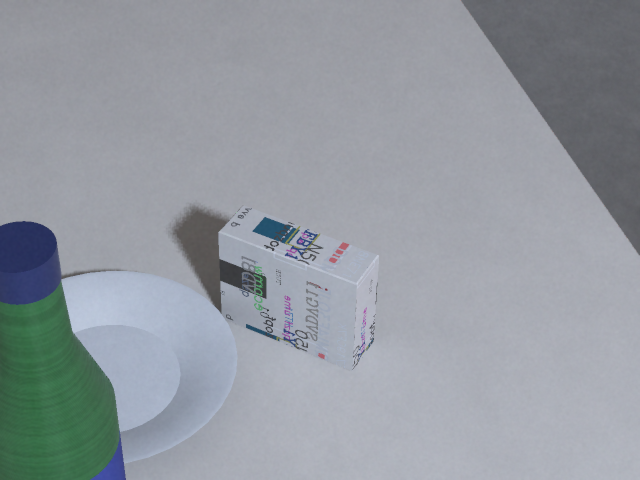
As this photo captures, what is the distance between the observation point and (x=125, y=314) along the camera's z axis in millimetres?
809

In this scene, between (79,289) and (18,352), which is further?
(79,289)

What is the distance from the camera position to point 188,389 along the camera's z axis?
30.10 inches

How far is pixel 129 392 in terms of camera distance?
76.7 cm

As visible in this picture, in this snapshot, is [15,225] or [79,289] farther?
[79,289]

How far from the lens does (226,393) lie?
0.750 m

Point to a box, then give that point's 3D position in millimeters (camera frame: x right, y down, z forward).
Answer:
(298, 286), at (-12, 27, 765)

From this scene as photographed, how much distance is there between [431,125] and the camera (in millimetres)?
968

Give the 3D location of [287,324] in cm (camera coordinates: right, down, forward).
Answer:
(-1.9, 5.0, 79.0)

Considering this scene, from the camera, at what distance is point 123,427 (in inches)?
29.44

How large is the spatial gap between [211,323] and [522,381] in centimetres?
18.6

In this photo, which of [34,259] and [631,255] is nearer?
[34,259]

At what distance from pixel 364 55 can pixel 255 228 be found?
0.302 m

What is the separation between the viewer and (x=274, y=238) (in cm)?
76.7

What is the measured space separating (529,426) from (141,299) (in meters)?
0.243

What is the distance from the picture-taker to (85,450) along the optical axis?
1.867 ft

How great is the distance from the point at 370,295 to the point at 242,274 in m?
0.076

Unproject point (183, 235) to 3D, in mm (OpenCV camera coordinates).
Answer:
(-89, -3, 874)
